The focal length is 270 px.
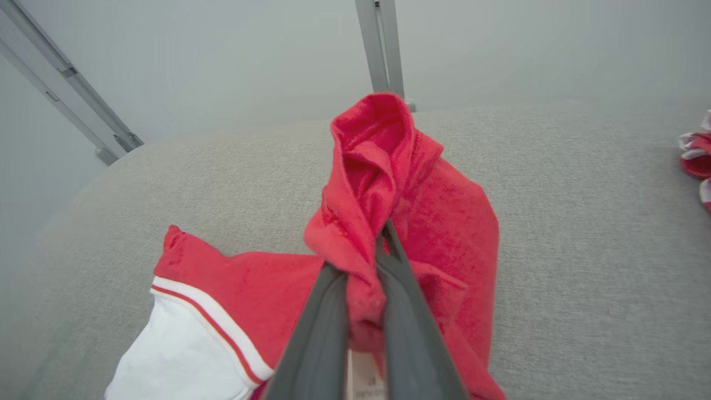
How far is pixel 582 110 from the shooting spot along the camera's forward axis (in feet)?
1.045

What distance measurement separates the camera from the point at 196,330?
0.207 meters

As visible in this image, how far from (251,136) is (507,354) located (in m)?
0.442

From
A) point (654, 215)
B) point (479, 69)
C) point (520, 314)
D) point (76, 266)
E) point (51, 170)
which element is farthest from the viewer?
point (51, 170)

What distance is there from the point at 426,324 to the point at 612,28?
69.8 cm

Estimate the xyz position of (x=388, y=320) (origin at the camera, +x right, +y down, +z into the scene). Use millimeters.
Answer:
(8, 29, 64)

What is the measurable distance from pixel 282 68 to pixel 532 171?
636 millimetres

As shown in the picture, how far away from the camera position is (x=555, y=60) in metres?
0.532

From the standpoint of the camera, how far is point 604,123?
0.957 feet

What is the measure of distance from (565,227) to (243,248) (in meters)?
0.286

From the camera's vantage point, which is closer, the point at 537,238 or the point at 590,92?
the point at 537,238

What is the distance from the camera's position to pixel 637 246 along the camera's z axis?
0.628ft

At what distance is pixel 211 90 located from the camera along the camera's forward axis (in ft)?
2.620

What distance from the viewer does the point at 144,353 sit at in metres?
0.206

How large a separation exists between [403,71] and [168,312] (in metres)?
0.620

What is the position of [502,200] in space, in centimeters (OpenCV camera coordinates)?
(13.2, 0.2, 24.4)

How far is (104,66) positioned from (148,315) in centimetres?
97.5

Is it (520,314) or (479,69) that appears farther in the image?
(479,69)

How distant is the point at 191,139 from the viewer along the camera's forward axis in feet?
1.701

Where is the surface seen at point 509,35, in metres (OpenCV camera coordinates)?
(0.302, -0.317, 0.523)

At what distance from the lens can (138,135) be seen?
103.8 cm

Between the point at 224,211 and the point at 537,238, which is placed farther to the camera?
the point at 224,211

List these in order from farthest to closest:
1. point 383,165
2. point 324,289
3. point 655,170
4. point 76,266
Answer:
1. point 76,266
2. point 655,170
3. point 383,165
4. point 324,289
